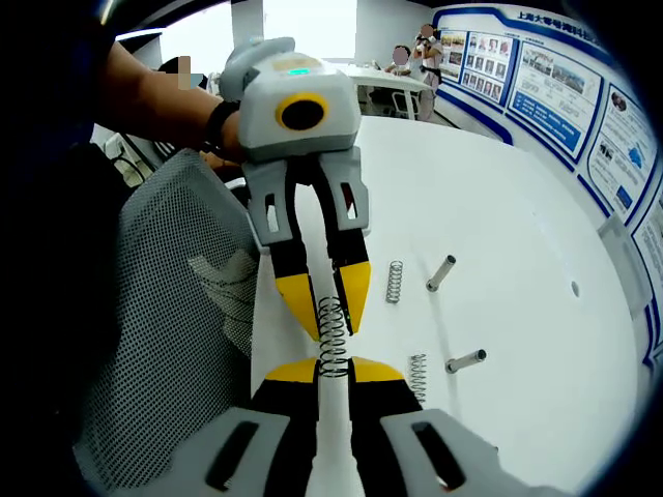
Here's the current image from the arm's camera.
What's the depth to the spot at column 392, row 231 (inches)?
I'd say 12.0 in.
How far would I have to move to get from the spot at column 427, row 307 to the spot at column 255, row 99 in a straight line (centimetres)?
Roughly 25.3 cm.
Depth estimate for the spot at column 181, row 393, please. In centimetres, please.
Around 13.5 cm.
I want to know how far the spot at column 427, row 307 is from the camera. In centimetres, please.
It's roughly 23.6 cm from the lens.
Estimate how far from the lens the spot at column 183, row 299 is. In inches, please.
Close to 7.0 in.
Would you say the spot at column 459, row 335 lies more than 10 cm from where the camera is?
yep
